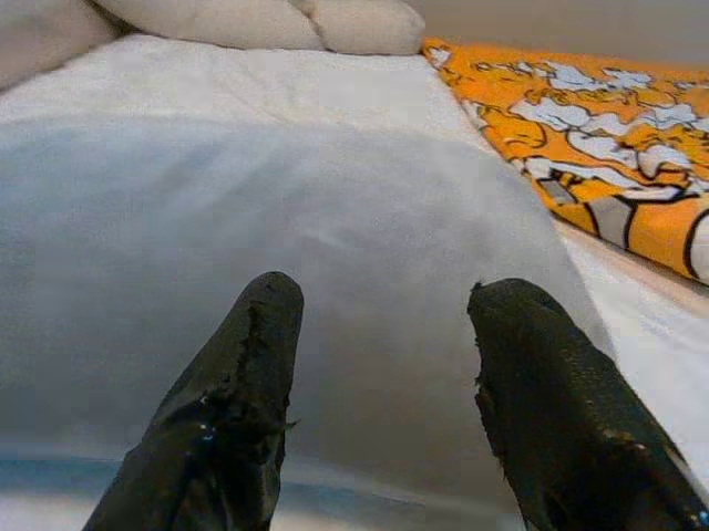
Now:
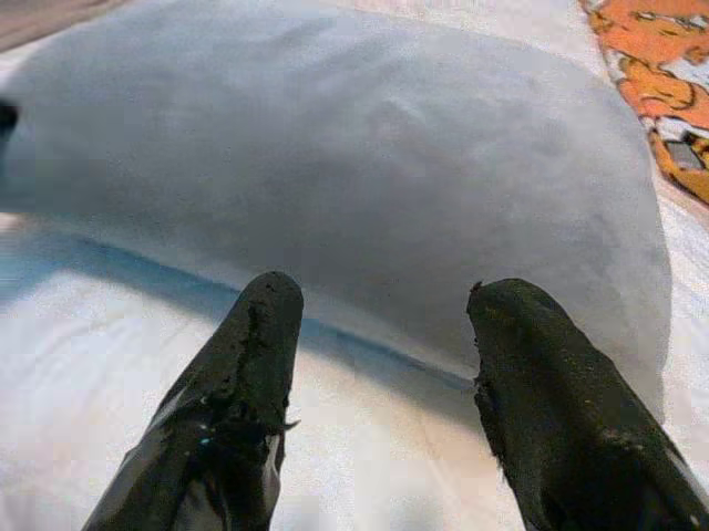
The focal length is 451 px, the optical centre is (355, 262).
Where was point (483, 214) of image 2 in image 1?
[438, 340]
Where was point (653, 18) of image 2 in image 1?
[489, 68]
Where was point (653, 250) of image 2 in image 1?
[598, 329]
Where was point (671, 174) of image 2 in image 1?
[552, 209]
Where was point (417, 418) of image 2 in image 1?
out of view
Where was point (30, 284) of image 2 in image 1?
out of view
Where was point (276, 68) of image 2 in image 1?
[167, 213]
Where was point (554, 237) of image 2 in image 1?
hidden
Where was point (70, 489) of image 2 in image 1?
out of view
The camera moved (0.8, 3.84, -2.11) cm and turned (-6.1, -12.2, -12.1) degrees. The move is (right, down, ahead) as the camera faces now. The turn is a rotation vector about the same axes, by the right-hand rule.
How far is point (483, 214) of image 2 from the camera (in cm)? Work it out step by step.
Match in image 1: (438, 340)
Lens distortion: small
With the camera's turn undone = (438, 340) rotated by (6.1, 12.2, 12.1) degrees = (526, 321)
Disparity in y = 321 - 214 = 107 px
Pixels from centre = 321 - 262 = 59 px
Depth = (focal length × move down - pixels from centre × move ahead) / disparity = (451 × 3.84 - 59 × (-2.11)) / 107 = (1731.84 - (-124.49)) / 107 = 1856.33 / 107 = 17.3 cm
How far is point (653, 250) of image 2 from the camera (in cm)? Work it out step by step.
Match in image 1: (598, 329)
Lens distortion: small
With the camera's turn undone = (598, 329) rotated by (6.1, 12.2, 12.1) degrees = (715, 354)
Disparity in y = 354 - 250 = 104 px
Pixels from centre = 354 - 262 = 92 px
Depth = (focal length × move down - pixels from centre × move ahead) / disparity = (451 × 3.84 - 92 × (-2.11)) / 104 = (1731.84 - (-194.12)) / 104 = 1925.96 / 104 = 18.5 cm
